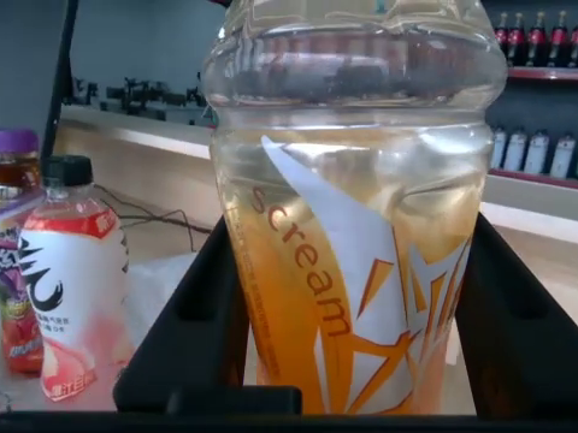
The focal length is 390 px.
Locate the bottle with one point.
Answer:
[352, 241]

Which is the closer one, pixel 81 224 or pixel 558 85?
pixel 81 224

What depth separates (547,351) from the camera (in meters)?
0.068

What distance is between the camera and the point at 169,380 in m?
0.069

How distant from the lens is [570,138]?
1582 millimetres

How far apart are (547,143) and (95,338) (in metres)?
1.862

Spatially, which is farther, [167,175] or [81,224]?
[167,175]

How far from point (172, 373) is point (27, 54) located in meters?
0.659

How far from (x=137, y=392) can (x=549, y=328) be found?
7.7cm

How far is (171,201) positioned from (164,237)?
120 millimetres

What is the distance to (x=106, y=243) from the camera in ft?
0.933

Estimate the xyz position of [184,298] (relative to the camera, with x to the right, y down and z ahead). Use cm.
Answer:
(-2.2, 1.8, 8.7)

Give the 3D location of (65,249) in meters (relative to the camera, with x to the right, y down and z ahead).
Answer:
(-0.145, 0.022, 0.268)

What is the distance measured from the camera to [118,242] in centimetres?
29.7

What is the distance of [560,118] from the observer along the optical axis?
1.632 meters

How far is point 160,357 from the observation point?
0.073 m

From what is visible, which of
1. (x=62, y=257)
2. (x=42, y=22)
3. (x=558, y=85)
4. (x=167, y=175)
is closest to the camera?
(x=62, y=257)

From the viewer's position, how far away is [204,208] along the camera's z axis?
72.3 cm
